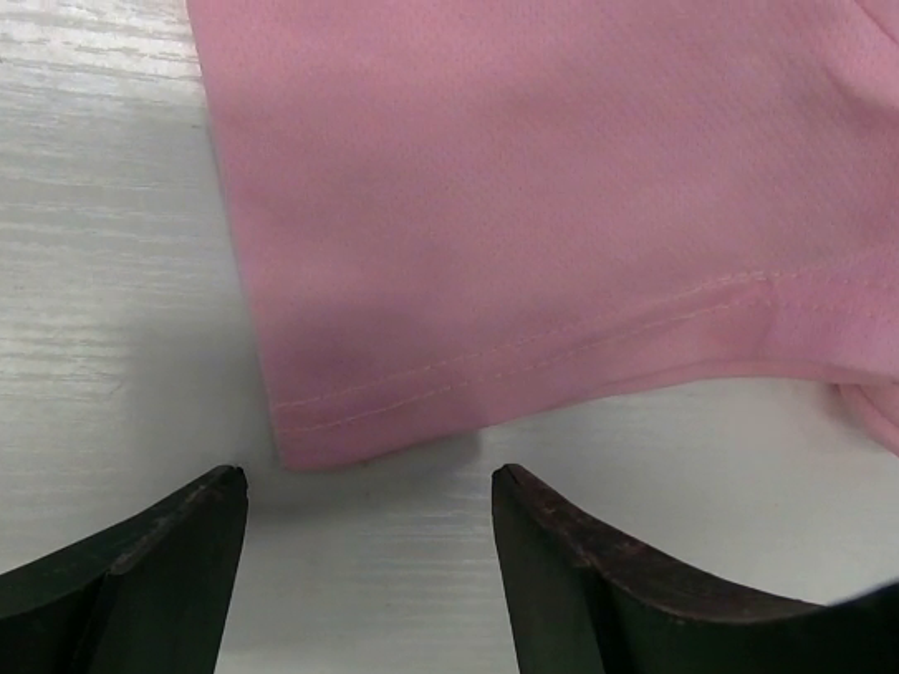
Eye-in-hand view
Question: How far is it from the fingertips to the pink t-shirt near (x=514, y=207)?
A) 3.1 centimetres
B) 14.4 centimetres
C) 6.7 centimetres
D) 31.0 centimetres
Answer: C

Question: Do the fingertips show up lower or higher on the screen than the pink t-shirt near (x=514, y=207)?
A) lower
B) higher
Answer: A

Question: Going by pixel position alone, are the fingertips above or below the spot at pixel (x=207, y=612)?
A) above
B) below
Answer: A

